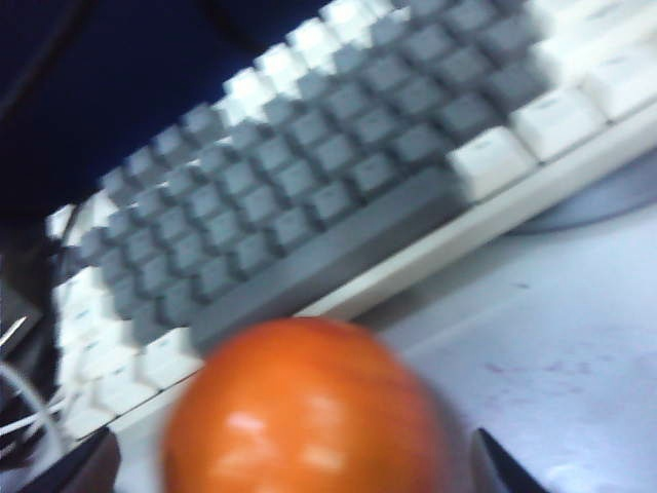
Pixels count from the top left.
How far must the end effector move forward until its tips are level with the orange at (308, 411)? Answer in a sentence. Moving straight along its axis, the tool tip reaches the level of the orange at (308, 411) after 10 mm.
